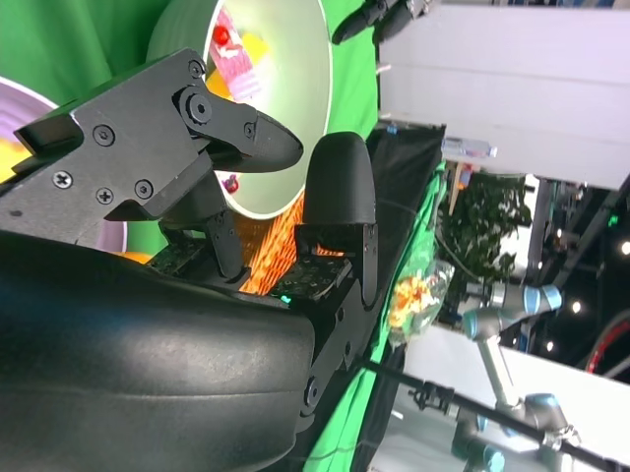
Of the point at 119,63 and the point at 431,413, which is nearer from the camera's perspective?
the point at 119,63

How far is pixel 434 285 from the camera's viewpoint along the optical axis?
1043 millimetres

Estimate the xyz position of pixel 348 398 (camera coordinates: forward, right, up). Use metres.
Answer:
(0.868, 0.066, -0.373)

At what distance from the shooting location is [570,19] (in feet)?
5.71

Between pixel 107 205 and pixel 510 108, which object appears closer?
pixel 107 205

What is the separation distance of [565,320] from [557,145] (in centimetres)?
350.1

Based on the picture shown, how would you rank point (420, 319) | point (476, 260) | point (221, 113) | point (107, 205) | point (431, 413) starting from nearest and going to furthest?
point (107, 205), point (221, 113), point (420, 319), point (431, 413), point (476, 260)

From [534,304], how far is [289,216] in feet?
3.35

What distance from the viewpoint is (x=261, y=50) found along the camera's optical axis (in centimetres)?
34.4

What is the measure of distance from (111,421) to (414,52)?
2393 mm

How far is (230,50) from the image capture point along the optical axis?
0.29m

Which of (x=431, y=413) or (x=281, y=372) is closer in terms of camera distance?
(x=281, y=372)

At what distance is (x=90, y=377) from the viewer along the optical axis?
62 millimetres

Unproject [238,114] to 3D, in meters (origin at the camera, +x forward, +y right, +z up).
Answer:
(0.126, -0.027, 0.040)

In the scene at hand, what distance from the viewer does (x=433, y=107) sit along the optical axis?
7.734 ft

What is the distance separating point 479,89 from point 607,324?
148.78 inches

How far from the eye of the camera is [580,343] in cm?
463.5

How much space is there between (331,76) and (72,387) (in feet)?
1.20

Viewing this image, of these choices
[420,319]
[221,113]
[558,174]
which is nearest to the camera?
[221,113]

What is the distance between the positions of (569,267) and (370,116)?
510.3 cm

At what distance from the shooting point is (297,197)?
37.1 centimetres

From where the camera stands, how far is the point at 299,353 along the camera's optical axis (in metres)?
0.10

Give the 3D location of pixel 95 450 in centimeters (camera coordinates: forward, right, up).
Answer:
(6.3, -3.7, -3.6)
